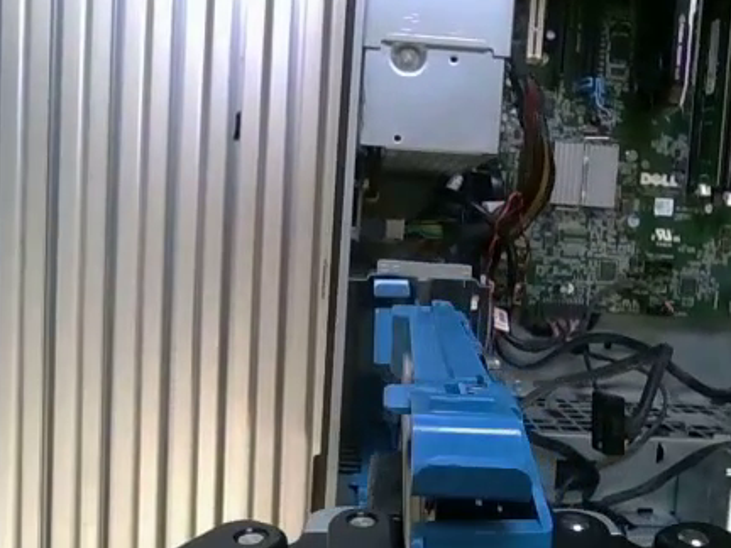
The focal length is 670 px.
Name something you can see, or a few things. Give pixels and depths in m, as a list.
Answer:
- blue bracket (462, 471): 0.107 m

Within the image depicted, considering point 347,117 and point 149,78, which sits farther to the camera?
point 149,78

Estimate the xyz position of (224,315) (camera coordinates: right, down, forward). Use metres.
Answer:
(-0.102, 0.030, 0.489)

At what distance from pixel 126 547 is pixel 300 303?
0.22m

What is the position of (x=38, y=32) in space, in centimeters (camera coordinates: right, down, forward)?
(-23.0, -17.0, 47.7)

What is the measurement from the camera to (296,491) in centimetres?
49.8

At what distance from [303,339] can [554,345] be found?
7.04 inches

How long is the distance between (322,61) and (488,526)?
1.391ft

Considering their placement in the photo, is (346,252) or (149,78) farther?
(149,78)

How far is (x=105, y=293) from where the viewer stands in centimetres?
48.8

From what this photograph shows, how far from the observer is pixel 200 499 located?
1.628 ft

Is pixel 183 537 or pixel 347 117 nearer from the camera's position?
pixel 347 117

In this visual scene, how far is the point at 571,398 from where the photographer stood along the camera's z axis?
18.31 inches

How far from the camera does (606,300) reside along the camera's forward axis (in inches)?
18.17

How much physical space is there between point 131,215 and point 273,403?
0.554 ft

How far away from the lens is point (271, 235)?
0.48 m

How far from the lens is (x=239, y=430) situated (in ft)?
1.62

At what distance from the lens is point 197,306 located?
488 mm
